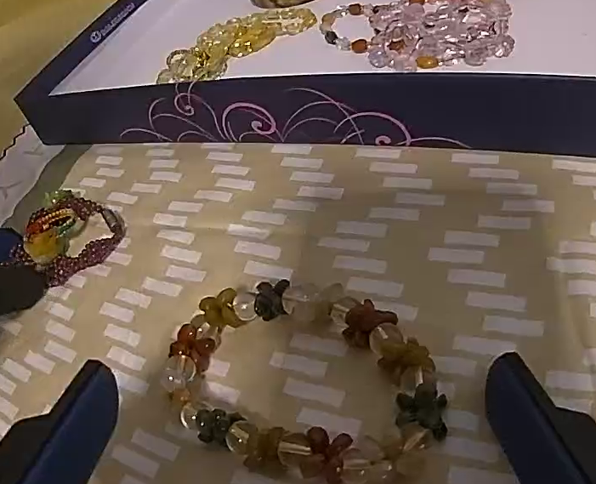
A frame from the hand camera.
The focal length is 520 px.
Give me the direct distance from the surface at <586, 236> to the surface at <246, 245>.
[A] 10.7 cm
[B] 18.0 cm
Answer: A
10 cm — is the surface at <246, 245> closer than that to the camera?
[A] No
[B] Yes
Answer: A
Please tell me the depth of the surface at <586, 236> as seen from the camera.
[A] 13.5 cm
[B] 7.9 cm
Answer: A
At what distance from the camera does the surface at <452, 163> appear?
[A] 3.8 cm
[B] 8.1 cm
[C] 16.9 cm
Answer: C
